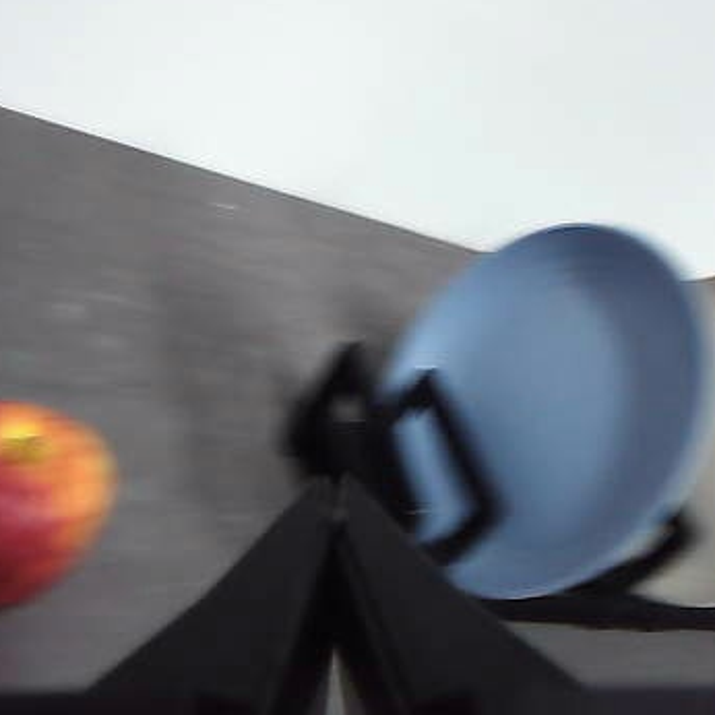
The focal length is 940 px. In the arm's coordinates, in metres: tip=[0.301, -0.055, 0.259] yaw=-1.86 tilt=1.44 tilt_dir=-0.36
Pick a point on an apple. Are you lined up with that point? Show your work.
Apple: at (1, 499)
Spot straight below the gripper: below the picture
Error right in the picture ≈ -0.045 m
Error up in the picture ≈ 0.182 m
Picture right, in the arm's axes = (cos(yaw), sin(yaw)) = (cos(-1.86), sin(-1.86)) = (-0.285, -0.958)
Picture up, in the arm's axes = (-sin(yaw), cos(yaw)) = (0.958, -0.285)
Move = error right × picture right + error up × picture up = -0.045 × (-0.285, -0.958) + 0.182 × (0.958, -0.285) = (0.187, -0.009) m
Target = tip + move = (0.301, -0.055) + (0.187, -0.009) = (0.488, -0.064) m
Distance to move = √(0.187² + (-0.009)²) = 0.187 m
Lined up (within 0.02 m)? 0.187 ≥ 0.02, so no
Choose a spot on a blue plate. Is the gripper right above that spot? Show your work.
Blue plate: at (556, 401)
Spot straight below the gripper: below the picture
Error right in the picture ≈ 0.200 m
Error up in the picture ≈ 0.328 m
Picture right, in the arm's axes = (cos(yaw), sin(yaw)) = (cos(-1.86), sin(-1.86)) = (-0.285, -0.958)
Picture up, in the arm's axes = (-sin(yaw), cos(yaw)) = (0.958, -0.285)
Move = error right × picture right + error up × picture up = 0.200 × (-0.285, -0.958) + 0.328 × (0.958, -0.285) = (0.257, -0.285) m
Target = tip + move = (0.301, -0.055) + (0.257, -0.285) = (0.558, -0.340) m
Distance to move = √(0.257² + (-0.285)²) = 0.384 m
Lined up (within 0.02 m)? 0.384 ≥ 0.02, so no
